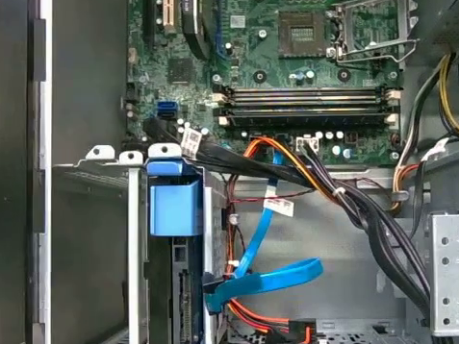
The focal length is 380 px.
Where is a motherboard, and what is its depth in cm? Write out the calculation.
Location: (233, 57)
Edge pixels: (128, 72), (402, 72)
Apparent size = 402 − 128 = 274 px
Real size ≈ 24.5 cm
Depth = focal length × real size ÷ apparent size = 380 × 24.5 ÷ 274 = 34.0 cm
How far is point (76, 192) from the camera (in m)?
0.26
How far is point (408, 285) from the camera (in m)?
0.23
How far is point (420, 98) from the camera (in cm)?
33.0
